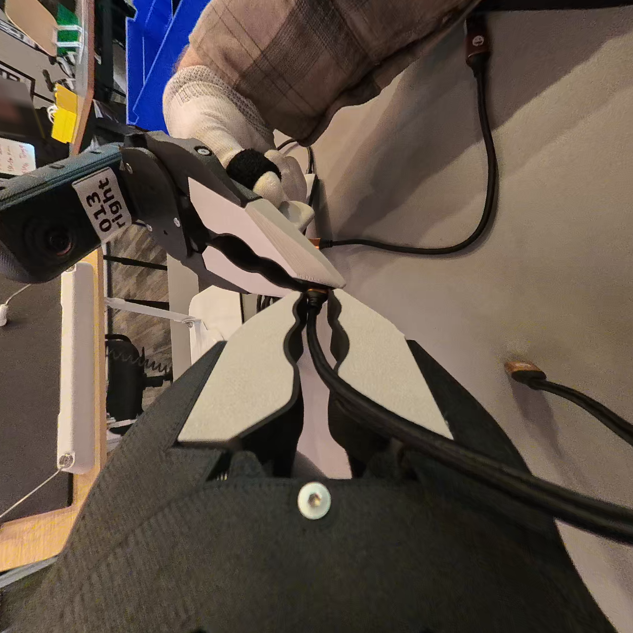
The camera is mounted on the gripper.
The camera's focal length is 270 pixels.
In this photo, does the spot at pixel [234, 156] lie less than 28 centimetres from the point the shot was taken from?
yes
In this photo, does the spot at pixel [622, 557] lie less than 30 centimetres from the point the shot was taken from?
yes
In this photo, does the grey table at [513, 291] lie less than 40 centimetres from the point the shot was taken from?
yes
In this photo, does the spot at pixel [28, 70] lie less than 100 centimetres from the point the shot was taken from?
no
In this photo, does the spot at pixel [135, 332] lie less than 100 centimetres from the point the shot was taken from?
no
In this photo, does the spot at pixel [418, 217] lie less than 40 centimetres from the point the shot was taken from?
yes
